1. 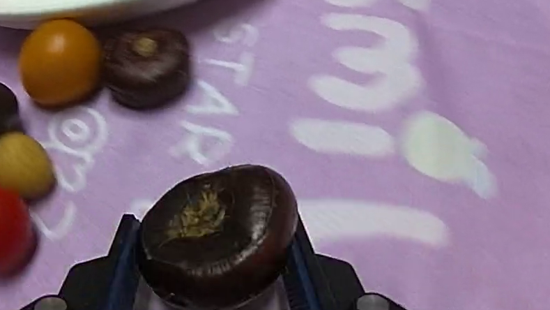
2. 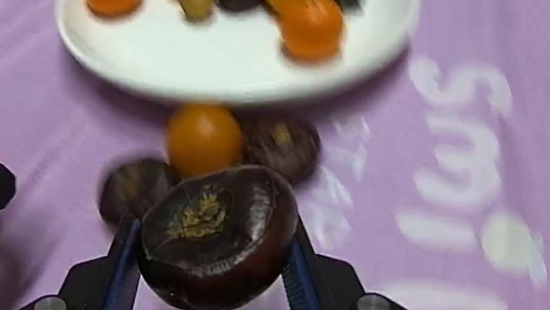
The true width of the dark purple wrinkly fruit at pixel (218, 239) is 1.6 in.
